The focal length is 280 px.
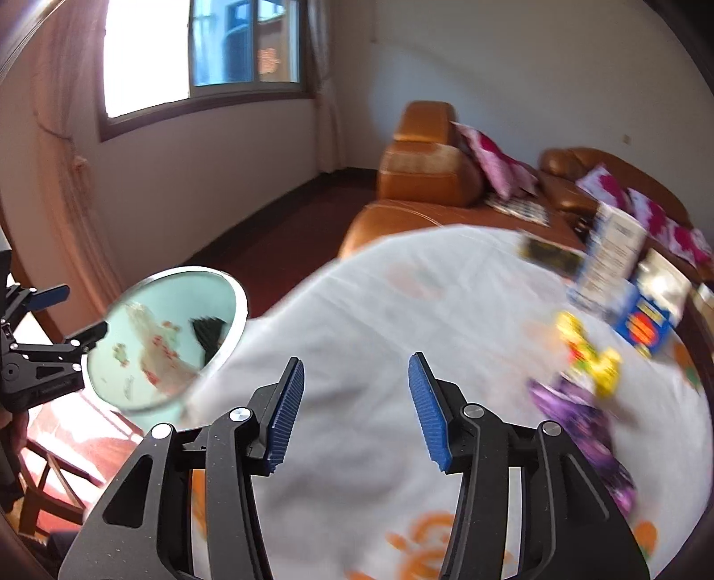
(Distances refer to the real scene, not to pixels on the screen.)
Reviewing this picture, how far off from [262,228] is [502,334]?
1825 millimetres

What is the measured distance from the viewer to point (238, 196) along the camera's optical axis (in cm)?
154.2

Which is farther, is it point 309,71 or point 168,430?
point 309,71

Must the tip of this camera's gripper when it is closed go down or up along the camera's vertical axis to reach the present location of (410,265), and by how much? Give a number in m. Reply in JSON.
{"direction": "up", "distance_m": 0.067}

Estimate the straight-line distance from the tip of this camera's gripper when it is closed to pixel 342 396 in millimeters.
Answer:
65

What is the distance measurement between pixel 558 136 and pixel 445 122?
5.247 feet

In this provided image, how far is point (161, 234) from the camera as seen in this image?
1.08 metres

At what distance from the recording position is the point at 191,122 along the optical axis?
3.339ft

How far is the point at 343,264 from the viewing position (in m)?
0.31

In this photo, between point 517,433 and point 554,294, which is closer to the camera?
point 517,433

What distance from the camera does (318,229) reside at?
5.881ft

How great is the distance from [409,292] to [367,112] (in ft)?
8.33

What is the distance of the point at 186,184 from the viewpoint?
1.14 meters

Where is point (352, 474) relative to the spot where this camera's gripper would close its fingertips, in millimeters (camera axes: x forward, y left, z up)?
(10, 1, -72)

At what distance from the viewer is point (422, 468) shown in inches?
5.70

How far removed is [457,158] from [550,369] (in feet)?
3.63

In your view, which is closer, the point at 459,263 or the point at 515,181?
the point at 459,263

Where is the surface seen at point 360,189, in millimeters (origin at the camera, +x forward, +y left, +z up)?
(2411, -69, 951)

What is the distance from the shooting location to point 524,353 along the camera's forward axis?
8.41 inches

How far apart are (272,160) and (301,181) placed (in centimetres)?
46.0

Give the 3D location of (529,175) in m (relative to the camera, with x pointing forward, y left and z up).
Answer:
(1.531, -1.252, 0.832)

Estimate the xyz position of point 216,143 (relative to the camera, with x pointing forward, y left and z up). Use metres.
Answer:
(1.228, 0.759, 0.826)

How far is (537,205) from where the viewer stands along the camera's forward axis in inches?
47.75

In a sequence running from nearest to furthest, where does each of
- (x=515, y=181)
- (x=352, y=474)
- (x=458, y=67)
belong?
(x=352, y=474), (x=515, y=181), (x=458, y=67)

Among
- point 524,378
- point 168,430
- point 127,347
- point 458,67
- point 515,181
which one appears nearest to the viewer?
point 168,430

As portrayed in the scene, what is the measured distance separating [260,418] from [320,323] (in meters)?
0.16

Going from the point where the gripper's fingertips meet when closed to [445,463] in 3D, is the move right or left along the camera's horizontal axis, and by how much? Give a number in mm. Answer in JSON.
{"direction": "right", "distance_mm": 24}
